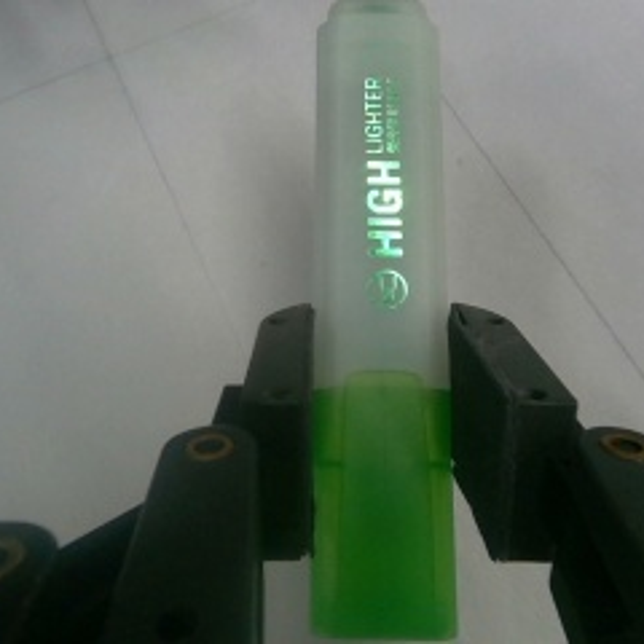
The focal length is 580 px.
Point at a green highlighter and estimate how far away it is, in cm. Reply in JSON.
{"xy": [382, 597], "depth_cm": 7.7}
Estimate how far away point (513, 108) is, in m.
0.18
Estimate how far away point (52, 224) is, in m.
0.18
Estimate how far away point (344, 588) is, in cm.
7.7
